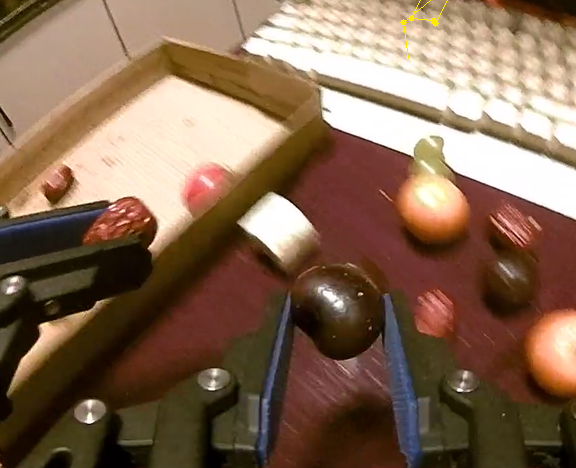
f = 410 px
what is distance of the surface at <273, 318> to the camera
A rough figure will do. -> 4 inches from the camera.
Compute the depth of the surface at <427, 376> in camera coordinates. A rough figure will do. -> About 3 inches.
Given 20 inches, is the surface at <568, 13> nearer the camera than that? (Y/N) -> Y
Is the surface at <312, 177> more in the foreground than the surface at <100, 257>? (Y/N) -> N
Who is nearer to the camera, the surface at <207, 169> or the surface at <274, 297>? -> The surface at <274, 297> is nearer.
